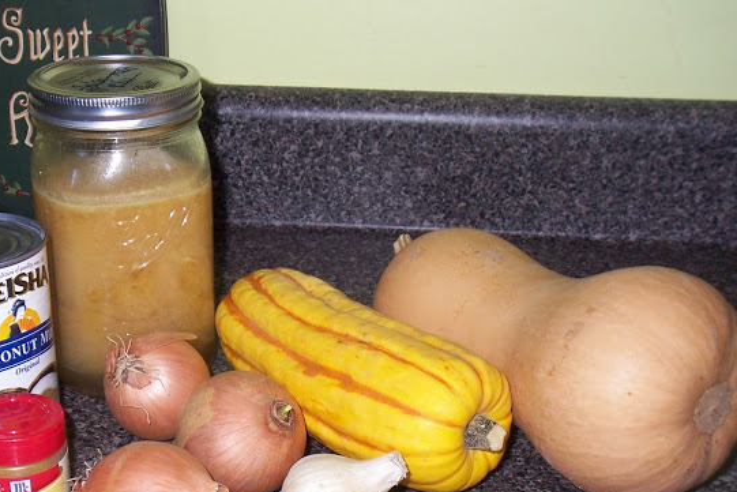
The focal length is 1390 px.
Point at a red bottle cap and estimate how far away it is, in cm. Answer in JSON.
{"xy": [14, 429], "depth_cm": 61.9}
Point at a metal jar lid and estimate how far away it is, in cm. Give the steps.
Pixel: (115, 93)
Opposite edges: (29, 94), (200, 90)
Apparent span = sqrt((200 - 29)**2 + (94 - 90)**2) = 171 px
Real span ~ 8.4 cm
Depth = focal length * real span / apparent span = 1390 * 8.4 / 171 = 68.3 cm
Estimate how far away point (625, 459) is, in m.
0.653
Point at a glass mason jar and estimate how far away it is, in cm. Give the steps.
Pixel: (121, 206)
Opposite edges: (102, 391), (116, 56)
Apparent span = sqrt((116 - 102)**2 + (391 - 56)**2) = 335 px
Real span ~ 16.9 cm
Depth = focal length * real span / apparent span = 1390 * 16.9 / 335 = 70.1 cm
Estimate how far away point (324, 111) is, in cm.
88.9
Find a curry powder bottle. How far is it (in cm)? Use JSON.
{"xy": [18, 468], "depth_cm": 61.9}
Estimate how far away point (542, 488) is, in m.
0.699
